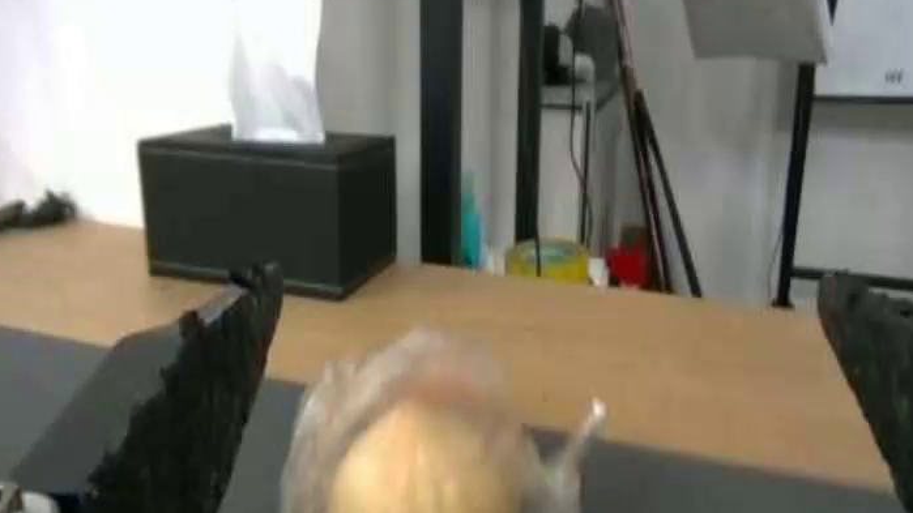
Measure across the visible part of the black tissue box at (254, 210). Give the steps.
Physical size ≈ 22.3 cm
Edges: (144, 204), (394, 219)
Apparent size = √((394 - 144)² + (219 - 204)²) = 250 px
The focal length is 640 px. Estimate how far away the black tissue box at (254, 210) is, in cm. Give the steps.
Depth = focal length · physical size / apparent size = 640 · 22.3 / 250 = 57.1 cm
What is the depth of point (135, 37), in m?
0.686
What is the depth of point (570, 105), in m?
1.647
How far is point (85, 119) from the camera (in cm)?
72.5
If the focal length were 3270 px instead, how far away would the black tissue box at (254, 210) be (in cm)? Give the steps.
Depth = focal length · physical size / apparent size = 3270 · 22.3 / 250 = 291.7 cm
